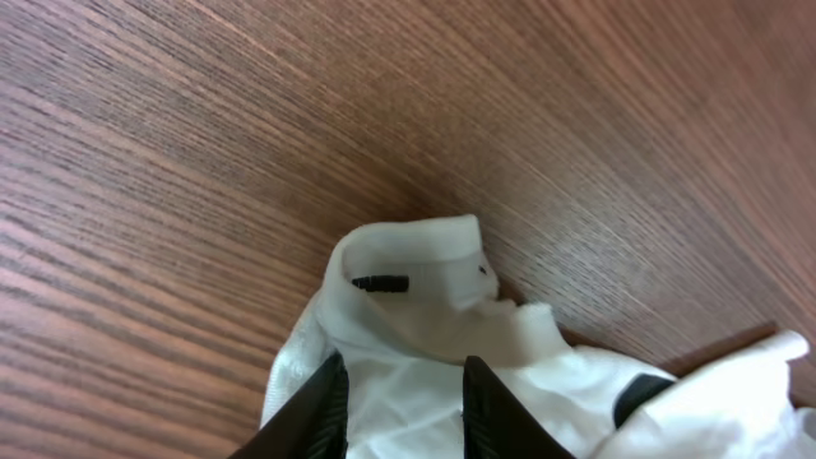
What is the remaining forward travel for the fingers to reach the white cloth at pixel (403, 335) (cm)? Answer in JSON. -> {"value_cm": 2.4}
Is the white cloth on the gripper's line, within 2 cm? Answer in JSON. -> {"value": true}
